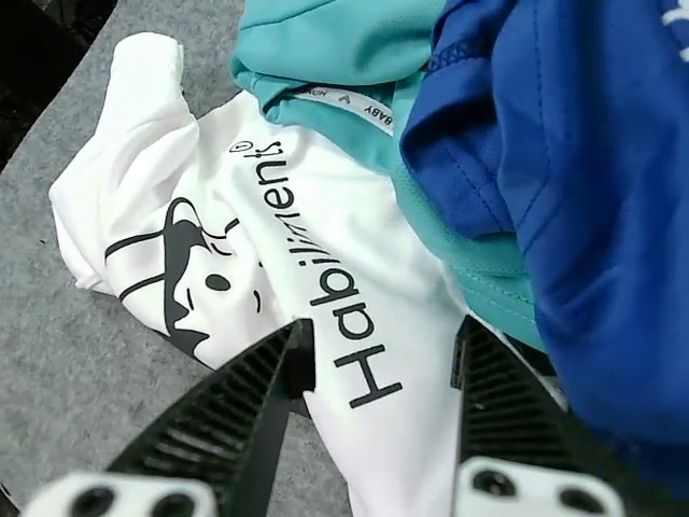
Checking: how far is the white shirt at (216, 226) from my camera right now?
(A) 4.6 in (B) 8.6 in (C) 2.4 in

B

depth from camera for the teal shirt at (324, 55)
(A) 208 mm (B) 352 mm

A

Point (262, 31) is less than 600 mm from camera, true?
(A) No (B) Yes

B

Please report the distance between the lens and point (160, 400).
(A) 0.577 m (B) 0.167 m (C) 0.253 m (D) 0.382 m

C

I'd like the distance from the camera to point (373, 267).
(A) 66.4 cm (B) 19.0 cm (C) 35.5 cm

B

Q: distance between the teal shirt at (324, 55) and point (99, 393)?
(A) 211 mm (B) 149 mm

A

